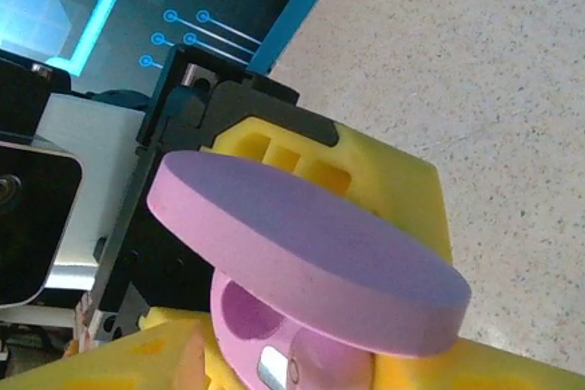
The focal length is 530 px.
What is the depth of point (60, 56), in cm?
67.2
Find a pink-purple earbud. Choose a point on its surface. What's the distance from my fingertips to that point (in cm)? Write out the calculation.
Where the fingertips would meet: pixel (289, 345), depth ≈ 9.3 cm
Pink-purple earbud: pixel (328, 373), depth ≈ 8.8 cm
Forward = object depth − fingertip depth = 8.8 − 9.3 = -0.5 cm
Right of the fingertips ≈ 0.6 cm
Down from the fingertips ≈ 0.3 cm
Distance = √(forward² + right² + down²) = √((-0.5)² + 0.6² + 0.3²) = 0.8 cm
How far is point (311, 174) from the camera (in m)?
0.121
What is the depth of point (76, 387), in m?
0.070
